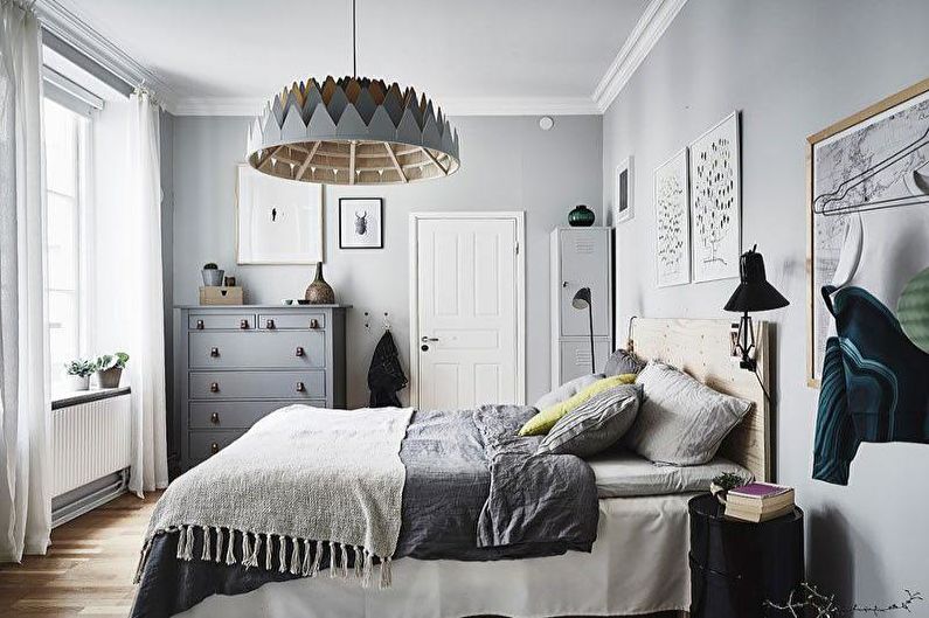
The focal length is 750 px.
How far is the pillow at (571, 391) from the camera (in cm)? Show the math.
Opposite edges: (537, 410), (601, 373)
True size ≈ 38.8 cm
Size in the image = √((601 − 537)² + (410 − 373)²) = 74 px
Depth = focal length × true size ÷ size in the image = 750 × 38.8 ÷ 74 = 393.2 cm
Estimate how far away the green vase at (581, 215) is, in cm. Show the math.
Opposite edges: (567, 216), (595, 216)
True size ≈ 20.4 cm
Size in the image = 595 − 567 = 28 px
Depth = focal length × true size ÷ size in the image = 750 × 20.4 ÷ 28 = 546.4 cm
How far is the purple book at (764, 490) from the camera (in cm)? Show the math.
Opposite edges: (732, 489), (792, 492)
True size ≈ 18.5 cm
Size in the image = √((792 − 732)² + (492 − 489)²) = 60 px
Depth = focal length × true size ÷ size in the image = 750 × 18.5 ÷ 60 = 231.2 cm
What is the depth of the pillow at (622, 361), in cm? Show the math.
Opposite edges: (605, 365), (646, 363)
True size ≈ 22.3 cm
Size in the image = √((646 − 605)² + (365 − 363)²) = 41 px
Depth = focal length × true size ÷ size in the image = 750 × 22.3 ÷ 41 = 407.9 cm
